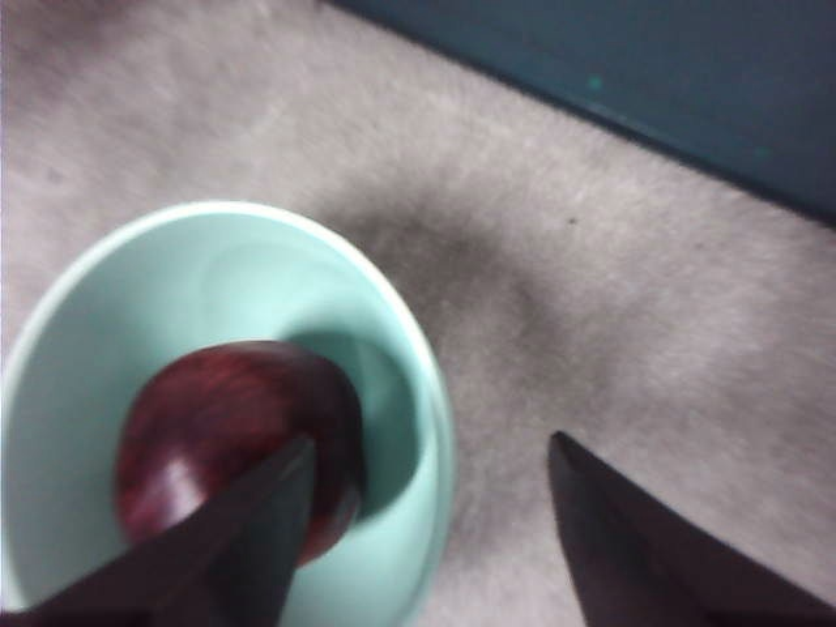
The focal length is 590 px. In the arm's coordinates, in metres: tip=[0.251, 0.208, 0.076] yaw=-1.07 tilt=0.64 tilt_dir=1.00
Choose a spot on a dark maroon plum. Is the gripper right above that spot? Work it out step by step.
Dark maroon plum: at (222, 408)
Spot straight below the gripper: (433, 453)
Offset right in the picture: about -0.048 m
Offset up in the picture: about 0.009 m
Picture right, in the arm's axes = (cos(yaw), sin(yaw)) = (cos(-1.07), sin(-1.07)) = (0.480, -0.877)
Picture up, in the arm's axes = (-sin(yaw), cos(yaw)) = (0.877, 0.480)
Move = offset right * picture right + offset up * picture up = -0.048 * (0.480, -0.877) + 0.009 * (0.877, 0.480) = (-0.015, 0.046) m
Target = tip + move = (0.251, 0.208) + (-0.015, 0.046) = (0.236, 0.254) m
Length of the move = sqrt((-0.015)^2 + 0.046^2) = 0.048 m
Lined up (within 0.02 m)? 0.048 >= 0.02, so no
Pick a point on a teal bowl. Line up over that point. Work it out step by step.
Teal bowl: at (190, 277)
Spot straight below the gripper: (433, 453)
Offset right in the picture: about -0.074 m
Offset up in the picture: about 0.045 m
Picture right, in the arm's axes = (cos(yaw), sin(yaw)) = (cos(-1.07), sin(-1.07)) = (0.480, -0.877)
Picture up, in the arm's axes = (-sin(yaw), cos(yaw)) = (0.877, 0.480)
Move = offset right * picture right + offset up * picture up = -0.074 * (0.480, -0.877) + 0.045 * (0.877, 0.480) = (0.004, 0.086) m
Target = tip + move = (0.251, 0.208) + (0.004, 0.086) = (0.255, 0.294) m
Length of the move = sqrt(0.004^2 + 0.086^2) = 0.086 m
Lined up already (within 0.02 m)? 0.086 >= 0.02, so no
